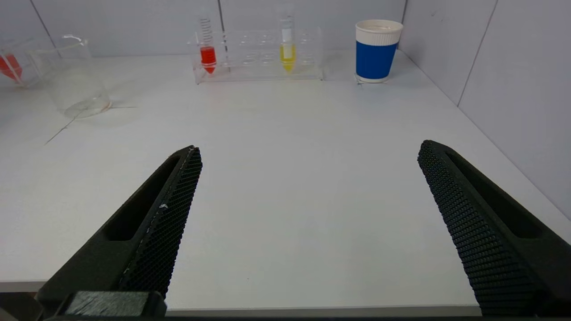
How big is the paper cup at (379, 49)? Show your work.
Physical size ≈ 11.0 cm
Opposite edges: (379, 19), (379, 82)
Apparent size = 82 - 19 = 63 px
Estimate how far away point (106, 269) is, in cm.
6.8
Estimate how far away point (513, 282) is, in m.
0.071
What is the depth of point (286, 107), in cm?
45.6
